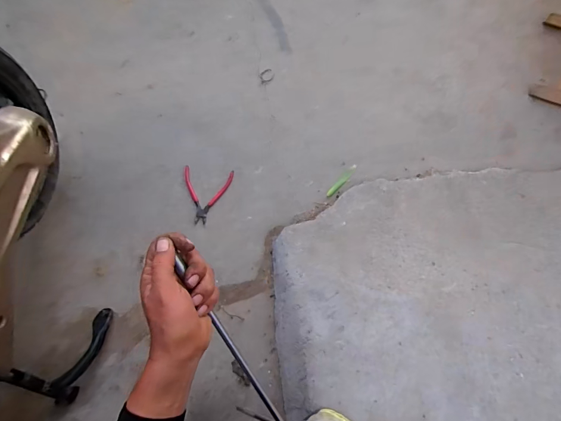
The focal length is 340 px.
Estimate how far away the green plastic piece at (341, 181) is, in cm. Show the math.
Edge pixels: (356, 166), (326, 197)
Physical span across the line of sight: about 10.5 cm
Span in the image = sqrt((356 - 326)^2 + (197 - 166)^2) = 43 px
Distance = focal length * physical span / span in the image = 340 * 10.5 / 43 = 83.0 cm
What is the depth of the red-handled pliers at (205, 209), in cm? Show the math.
Edge pixels: (233, 170), (195, 224)
Physical span across the line of sight: about 15.6 cm
Span in the image = sqrt((233 - 195)^2 + (224 - 170)^2) = 66 px
Distance = focal length * physical span / span in the image = 340 * 15.6 / 66 = 80.4 cm
